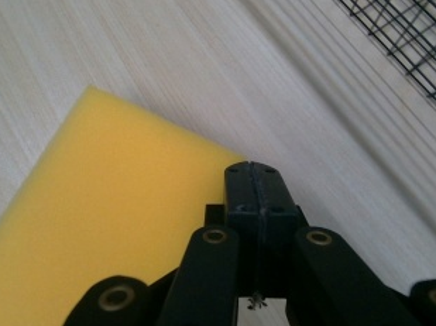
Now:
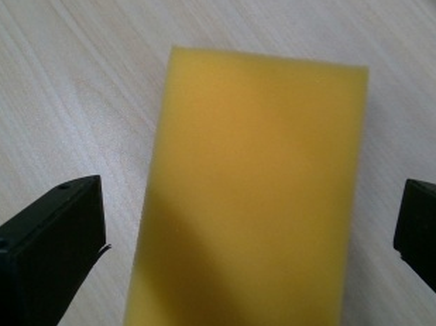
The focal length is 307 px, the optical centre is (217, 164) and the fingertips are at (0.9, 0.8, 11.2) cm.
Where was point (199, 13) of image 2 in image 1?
[88, 59]
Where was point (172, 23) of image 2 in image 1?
[64, 66]
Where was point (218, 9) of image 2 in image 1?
[104, 56]
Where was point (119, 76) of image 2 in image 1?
[9, 111]
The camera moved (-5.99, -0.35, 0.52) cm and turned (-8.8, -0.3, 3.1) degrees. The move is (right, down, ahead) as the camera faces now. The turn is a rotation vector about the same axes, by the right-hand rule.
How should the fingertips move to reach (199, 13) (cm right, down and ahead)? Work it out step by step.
Same point in image 1: (88, 59)
Lens distortion: small
With the camera's turn undone = (88, 59) rotated by (8.8, 0.3, -3.1) degrees = (74, 11)
Disparity in x = 74 - 199 = -125 px
Pixels from centre = 74 - 217 = -143 px
Depth = (focal length × move right - pixels from centre × move ahead) / disparity = (307 × (-5.99) - (-143) × 0.52) / (-125) = (-1838.93 - (-74.36)) / (-125) = -1764.57 / (-125) = 14.1 cm
Right of the camera = (x - centre x) × depth / focal length = (199 - 217) × 14.1 / 307 = -0.8 cm
Down from the camera = (y - centre y) × depth / focal length = (13 - 164) × 14.1 / 307 = -6.9 cm
Offset = (right, down, depth) - fingertips = (-0.8, -6.9, 14.1) - (0.9, 0.8, 11.2) = (-1.7, -7.7, 2.9) cm
Would closing now pinch that exact spot? no
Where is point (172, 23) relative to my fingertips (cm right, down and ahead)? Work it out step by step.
Same point in image 1: (64, 66)
Lens distortion: small
With the camera's turn undone = (64, 66) rotated by (8.8, 0.3, -3.1) degrees = (50, 20)
Disparity in x = 50 - 172 = -122 px
Pixels from centre = 50 - 217 = -167 px
Depth = (focal length × move right - pixels from centre × move ahead) / disparity = (307 × (-5.99) - (-167) × 0.52) / (-122) = (-1838.93 - (-86.84)) / (-122) = -1752.09 / (-122) = 14.4 cm
Right of the camera = (x - centre x) × depth / focal length = (172 - 217) × 14.4 / 307 = -2.1 cm
Down from the camera = (y - centre y) × depth / focal length = (23 - 164) × 14.4 / 307 = -6.6 cm
Offset = (right, down, depth) - fingertips = (-2.1, -6.6, 14.4) - (0.9, 0.8, 11.2) = (-3.0, -7.4, 3.2) cm
Would closing now pinch that exact spot? no
